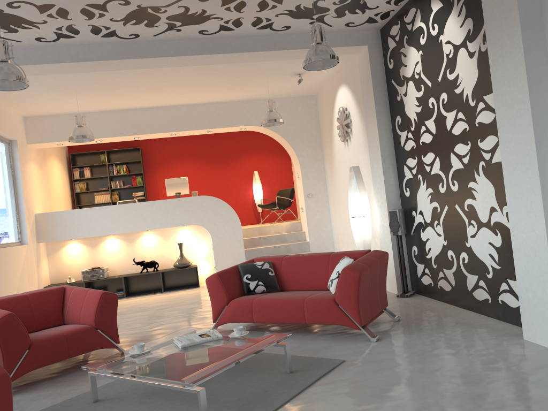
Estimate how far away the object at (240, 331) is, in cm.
386.1
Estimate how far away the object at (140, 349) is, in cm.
369.1
